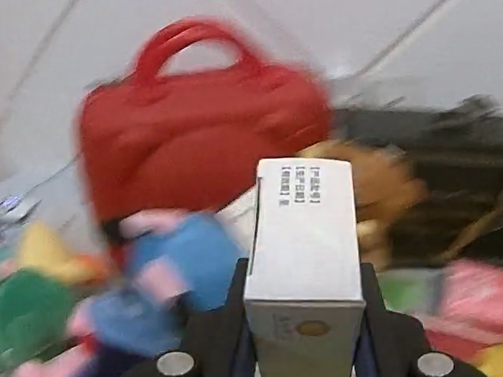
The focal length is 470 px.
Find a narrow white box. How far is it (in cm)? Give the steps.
Pixel: (304, 251)
Opposite edges: (246, 313), (364, 301)
Size in pixels = sqrt((364 - 246)^2 + (313 - 301)^2) = 119 px
Physical size: about 2.4 cm
Distance from the camera = focal length * physical size / size in pixels = 470 * 2.4 / 119 = 9.5 cm
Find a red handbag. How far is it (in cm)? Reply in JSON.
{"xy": [195, 128], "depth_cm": 46.7}
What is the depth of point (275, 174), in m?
0.11
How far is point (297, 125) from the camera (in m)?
0.50
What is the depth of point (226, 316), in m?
0.09
